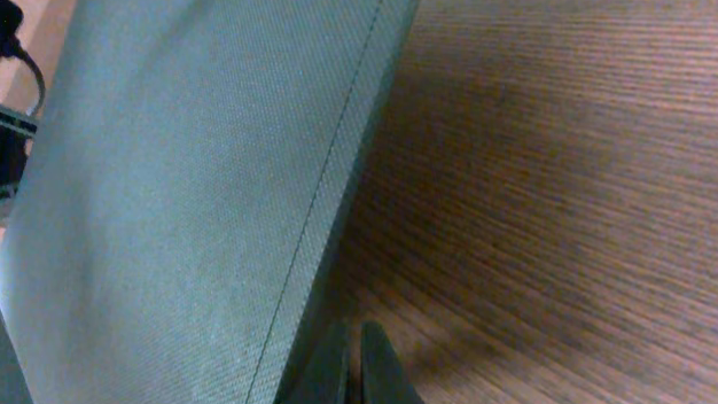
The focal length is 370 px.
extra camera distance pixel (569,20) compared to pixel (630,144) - 2.1cm.
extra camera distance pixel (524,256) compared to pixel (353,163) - 5.9cm.
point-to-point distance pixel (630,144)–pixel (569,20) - 5.5cm.
